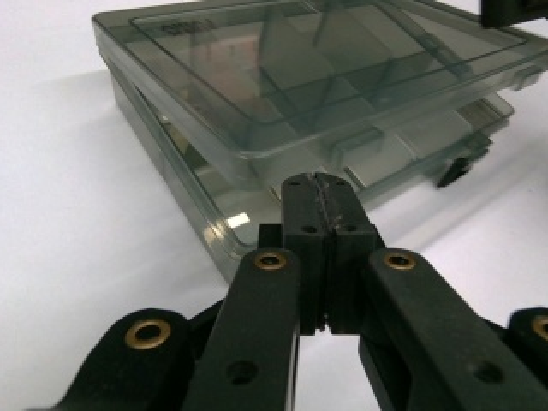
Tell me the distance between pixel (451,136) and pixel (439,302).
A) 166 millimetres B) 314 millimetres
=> A
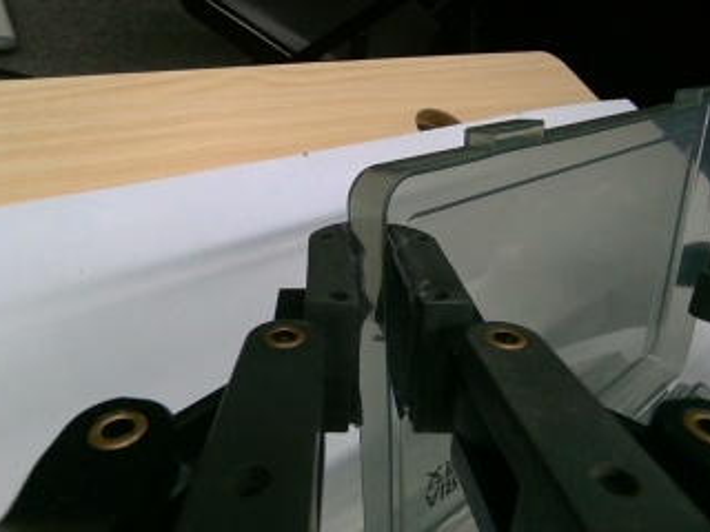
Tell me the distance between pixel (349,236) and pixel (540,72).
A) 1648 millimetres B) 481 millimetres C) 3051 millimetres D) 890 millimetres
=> B
